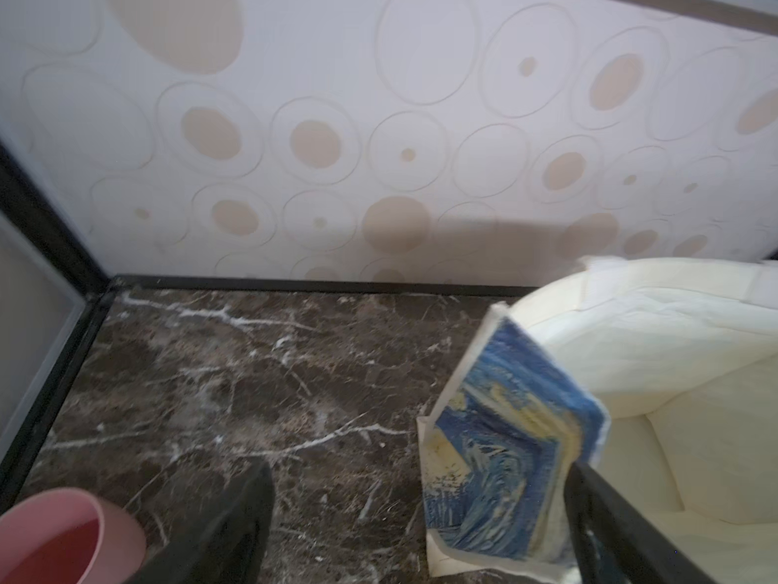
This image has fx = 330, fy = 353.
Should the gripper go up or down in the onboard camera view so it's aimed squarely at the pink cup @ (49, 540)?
down
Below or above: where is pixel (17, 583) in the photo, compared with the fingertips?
below
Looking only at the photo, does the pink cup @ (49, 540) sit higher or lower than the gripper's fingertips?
lower
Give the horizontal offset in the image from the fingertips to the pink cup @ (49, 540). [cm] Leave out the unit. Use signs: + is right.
-29.6
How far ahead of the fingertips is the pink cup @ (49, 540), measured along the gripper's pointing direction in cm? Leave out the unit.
9.1
